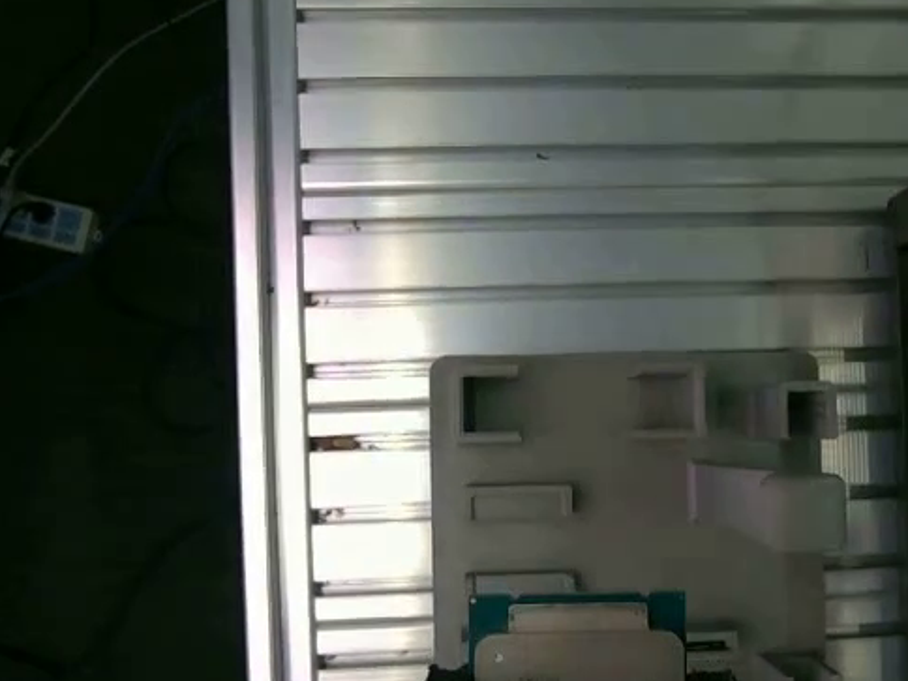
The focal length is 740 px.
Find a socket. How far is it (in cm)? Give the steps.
Position in the image: (72, 227)
Endpoints: (12, 239), (24, 192)
Apparent size = √((24 - 12)² + (239 - 192)²) = 49 px
Physical size ≈ 7.8 cm
Depth = focal length · physical size / apparent size = 740 · 7.8 / 49 = 117.8 cm
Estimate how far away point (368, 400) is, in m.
0.408
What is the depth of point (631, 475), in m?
0.409
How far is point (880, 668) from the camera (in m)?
0.422
